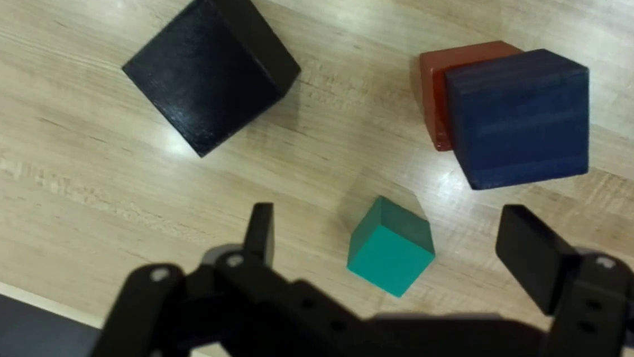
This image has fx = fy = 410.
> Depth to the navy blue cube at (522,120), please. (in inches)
Approximately 7.1 in.
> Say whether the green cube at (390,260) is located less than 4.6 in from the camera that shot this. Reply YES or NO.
NO
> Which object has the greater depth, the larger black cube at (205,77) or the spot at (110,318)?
The farther one is the larger black cube at (205,77).
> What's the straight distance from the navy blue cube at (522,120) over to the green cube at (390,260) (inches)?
Looks like 5.3 in.
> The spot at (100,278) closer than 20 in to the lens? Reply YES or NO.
YES
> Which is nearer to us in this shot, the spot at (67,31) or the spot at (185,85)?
Pretty sure it's the spot at (185,85).
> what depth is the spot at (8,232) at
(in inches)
I'd estimate 14.9 in.
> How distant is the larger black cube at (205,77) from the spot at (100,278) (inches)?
Looks like 10.5 in.
